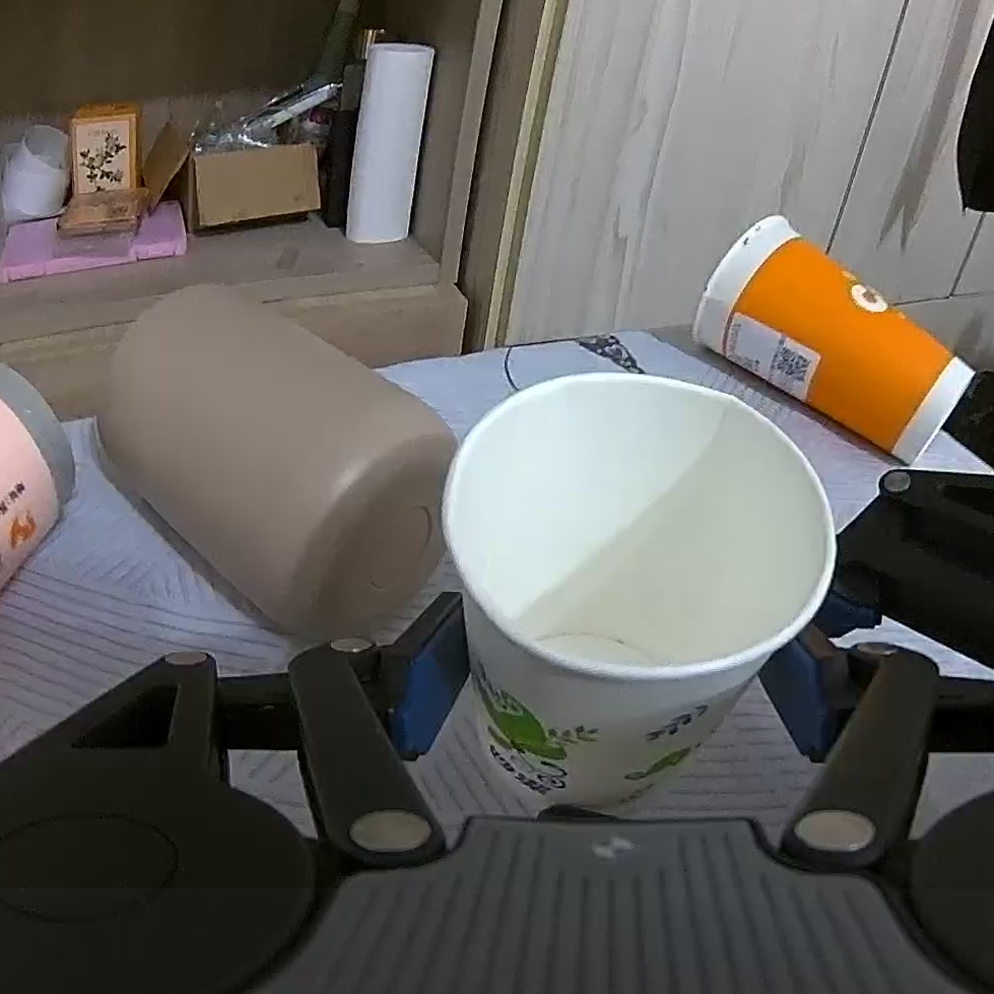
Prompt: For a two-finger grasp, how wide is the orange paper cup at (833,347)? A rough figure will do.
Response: 7 cm

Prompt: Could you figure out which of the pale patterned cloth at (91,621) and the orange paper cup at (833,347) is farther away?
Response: the orange paper cup

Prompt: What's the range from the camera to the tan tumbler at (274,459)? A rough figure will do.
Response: 18 cm

